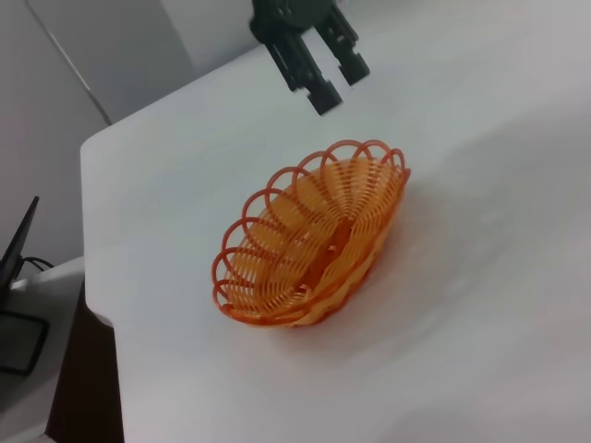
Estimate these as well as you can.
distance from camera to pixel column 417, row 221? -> 16.0 in.
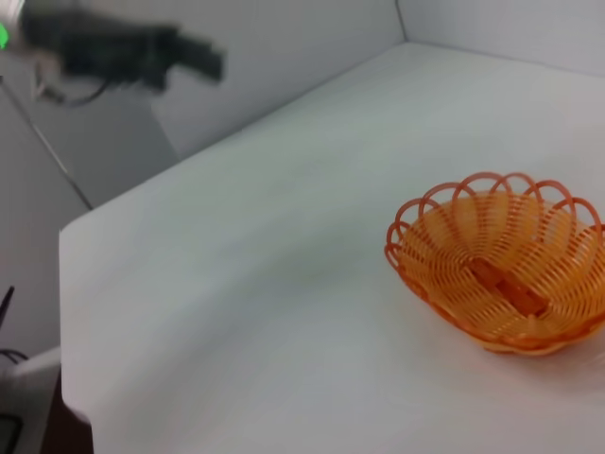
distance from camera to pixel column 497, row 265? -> 16.0 in.
